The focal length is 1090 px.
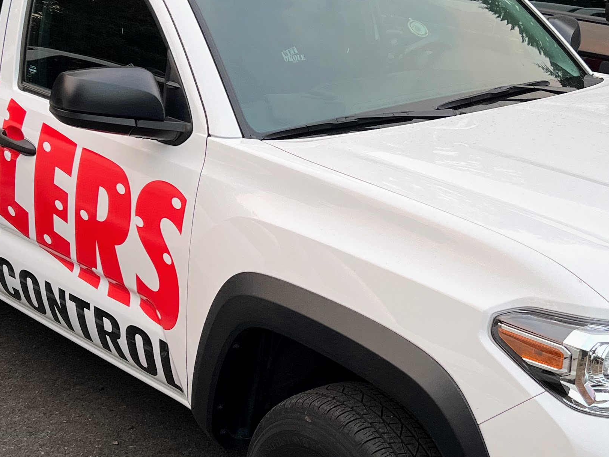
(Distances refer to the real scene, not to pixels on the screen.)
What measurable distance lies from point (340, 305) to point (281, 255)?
8.9 inches

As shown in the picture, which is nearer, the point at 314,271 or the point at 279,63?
the point at 314,271

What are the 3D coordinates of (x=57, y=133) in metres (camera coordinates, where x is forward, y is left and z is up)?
(3.41, 0.77, 0.29)

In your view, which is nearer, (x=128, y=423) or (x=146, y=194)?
(x=146, y=194)

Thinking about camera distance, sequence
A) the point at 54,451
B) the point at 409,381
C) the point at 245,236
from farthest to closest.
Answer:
the point at 54,451
the point at 245,236
the point at 409,381

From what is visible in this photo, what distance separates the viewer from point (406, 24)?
3.51 meters

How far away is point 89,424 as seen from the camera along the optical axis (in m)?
4.07

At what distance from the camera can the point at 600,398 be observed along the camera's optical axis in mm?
2159

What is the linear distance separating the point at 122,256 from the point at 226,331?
1.84 feet

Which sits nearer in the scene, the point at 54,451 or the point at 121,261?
the point at 121,261

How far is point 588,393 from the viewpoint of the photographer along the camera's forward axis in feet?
7.08

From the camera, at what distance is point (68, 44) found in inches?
140

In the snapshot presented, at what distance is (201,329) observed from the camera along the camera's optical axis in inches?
116

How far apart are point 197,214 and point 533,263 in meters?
1.02

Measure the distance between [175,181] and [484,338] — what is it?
1117 mm

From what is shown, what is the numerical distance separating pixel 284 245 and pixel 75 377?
2.06 meters

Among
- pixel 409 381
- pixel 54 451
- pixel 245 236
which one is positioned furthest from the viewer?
pixel 54 451

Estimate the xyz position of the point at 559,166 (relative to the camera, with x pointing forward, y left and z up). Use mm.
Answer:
(2745, -648, 158)

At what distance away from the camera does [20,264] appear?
144 inches

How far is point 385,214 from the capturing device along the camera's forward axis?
2512mm

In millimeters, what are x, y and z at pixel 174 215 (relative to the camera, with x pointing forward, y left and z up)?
(3006, 357, 35)

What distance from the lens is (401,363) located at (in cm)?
236

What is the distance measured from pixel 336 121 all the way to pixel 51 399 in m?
1.89
